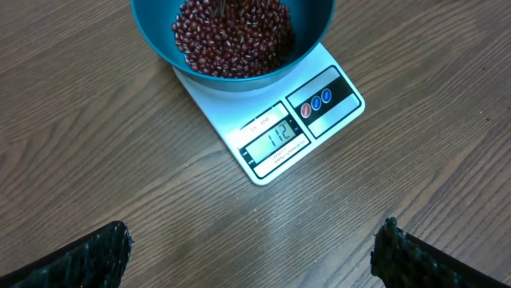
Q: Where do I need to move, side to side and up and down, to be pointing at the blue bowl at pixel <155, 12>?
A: 9.2 centimetres to the left and 7.8 centimetres up
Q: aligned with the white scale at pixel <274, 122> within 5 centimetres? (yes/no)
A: yes
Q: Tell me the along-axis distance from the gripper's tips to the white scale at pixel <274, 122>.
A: 18.5 centimetres
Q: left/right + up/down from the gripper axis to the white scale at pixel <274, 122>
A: 1.8 centimetres to the right and 2.7 centimetres down
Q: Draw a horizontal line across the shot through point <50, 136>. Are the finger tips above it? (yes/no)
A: no
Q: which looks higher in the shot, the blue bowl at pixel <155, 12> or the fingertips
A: the blue bowl at pixel <155, 12>
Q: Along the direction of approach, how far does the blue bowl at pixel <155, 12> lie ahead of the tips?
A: 19.2 centimetres
